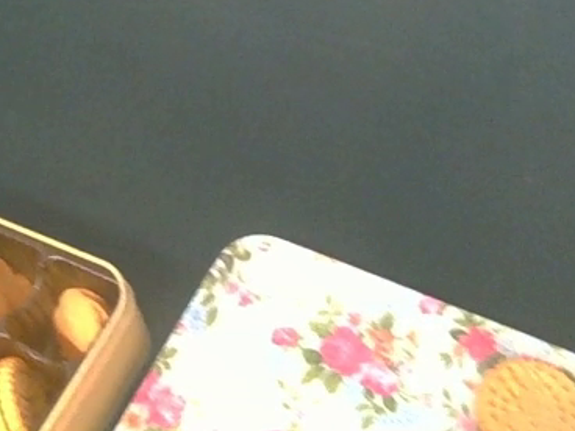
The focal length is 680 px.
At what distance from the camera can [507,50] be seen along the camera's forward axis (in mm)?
449

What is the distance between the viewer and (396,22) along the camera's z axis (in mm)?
466

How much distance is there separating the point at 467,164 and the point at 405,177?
0.037m

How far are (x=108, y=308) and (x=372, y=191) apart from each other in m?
0.164

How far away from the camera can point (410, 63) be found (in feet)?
1.457

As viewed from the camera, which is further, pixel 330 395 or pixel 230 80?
pixel 230 80

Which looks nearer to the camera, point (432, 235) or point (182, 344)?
point (182, 344)

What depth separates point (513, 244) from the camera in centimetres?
36.8

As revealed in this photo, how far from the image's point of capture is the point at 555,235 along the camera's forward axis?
1.220ft

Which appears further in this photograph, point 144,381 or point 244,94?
point 244,94

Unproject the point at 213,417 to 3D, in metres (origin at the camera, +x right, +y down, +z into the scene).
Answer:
(-0.035, 0.095, 0.312)

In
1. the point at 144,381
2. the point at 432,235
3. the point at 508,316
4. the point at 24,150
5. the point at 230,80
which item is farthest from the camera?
the point at 230,80

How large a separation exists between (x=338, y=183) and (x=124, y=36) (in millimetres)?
189

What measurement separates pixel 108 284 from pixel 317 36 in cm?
24.1

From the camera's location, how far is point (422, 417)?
12.31 inches

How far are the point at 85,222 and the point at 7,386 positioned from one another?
4.93 inches

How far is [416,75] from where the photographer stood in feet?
1.437

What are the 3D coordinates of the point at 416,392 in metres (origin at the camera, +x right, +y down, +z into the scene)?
(0.059, 0.083, 0.319)

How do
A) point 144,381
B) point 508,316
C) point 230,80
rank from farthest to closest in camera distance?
point 230,80 → point 508,316 → point 144,381

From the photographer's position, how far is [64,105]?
0.426m

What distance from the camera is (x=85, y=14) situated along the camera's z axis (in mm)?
475

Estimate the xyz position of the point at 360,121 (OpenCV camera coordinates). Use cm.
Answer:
(4.3, -5.7, 41.7)

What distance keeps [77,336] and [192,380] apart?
2.36 inches
